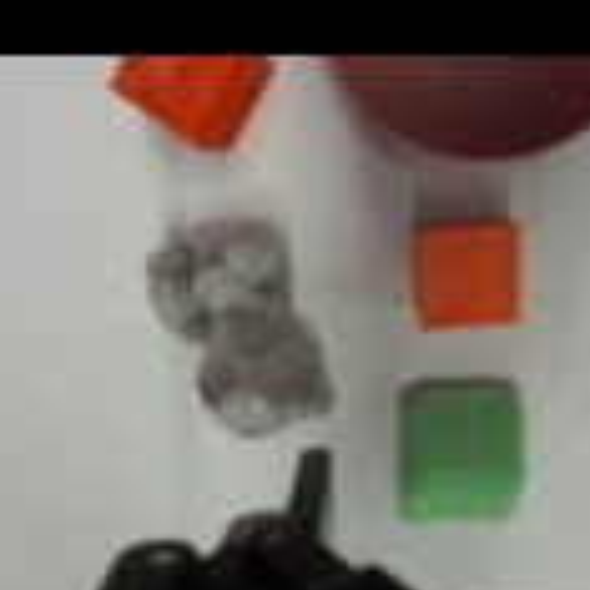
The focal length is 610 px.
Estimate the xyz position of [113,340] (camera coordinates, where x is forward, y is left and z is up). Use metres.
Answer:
(0.427, 0.118, -0.032)

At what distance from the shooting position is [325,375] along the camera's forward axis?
388 mm

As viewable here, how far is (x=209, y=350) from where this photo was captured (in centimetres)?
37.2

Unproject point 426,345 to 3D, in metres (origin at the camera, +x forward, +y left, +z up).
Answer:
(0.394, -0.086, -0.033)

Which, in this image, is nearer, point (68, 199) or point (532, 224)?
point (532, 224)

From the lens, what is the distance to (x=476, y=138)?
0.325m

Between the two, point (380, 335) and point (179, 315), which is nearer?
point (179, 315)

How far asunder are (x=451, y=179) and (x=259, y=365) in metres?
0.161

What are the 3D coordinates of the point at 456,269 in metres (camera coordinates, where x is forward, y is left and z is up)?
(0.330, -0.088, 0.014)

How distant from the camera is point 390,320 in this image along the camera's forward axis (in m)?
0.394

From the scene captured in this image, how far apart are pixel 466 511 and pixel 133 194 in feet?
0.948

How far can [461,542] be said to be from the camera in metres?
0.420

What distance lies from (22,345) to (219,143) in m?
0.198

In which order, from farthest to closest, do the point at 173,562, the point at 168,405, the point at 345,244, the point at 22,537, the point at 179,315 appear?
the point at 22,537 → the point at 168,405 → the point at 345,244 → the point at 179,315 → the point at 173,562

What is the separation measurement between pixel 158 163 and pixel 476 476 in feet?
0.898

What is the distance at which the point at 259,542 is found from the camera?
0.101m

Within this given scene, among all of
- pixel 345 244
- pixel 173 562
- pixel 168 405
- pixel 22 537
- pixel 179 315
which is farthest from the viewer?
pixel 22 537

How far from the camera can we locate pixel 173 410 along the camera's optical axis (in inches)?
16.98

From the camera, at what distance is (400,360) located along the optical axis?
15.69 inches

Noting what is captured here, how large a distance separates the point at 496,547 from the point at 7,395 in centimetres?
36.2

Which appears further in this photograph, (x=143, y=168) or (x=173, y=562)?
(x=143, y=168)

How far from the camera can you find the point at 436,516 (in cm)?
37.7

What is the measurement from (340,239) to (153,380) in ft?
0.524
